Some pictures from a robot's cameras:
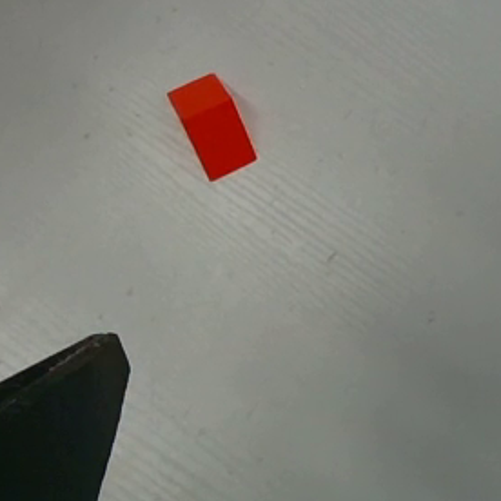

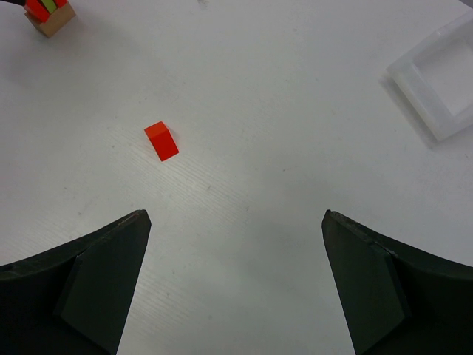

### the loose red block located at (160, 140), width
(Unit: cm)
2.5 centimeters

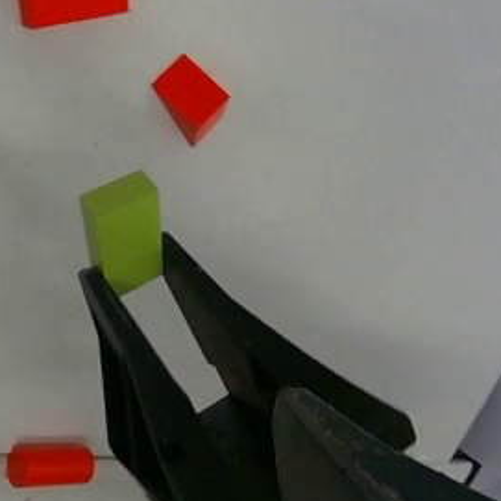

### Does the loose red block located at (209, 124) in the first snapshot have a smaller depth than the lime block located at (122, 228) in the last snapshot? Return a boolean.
False

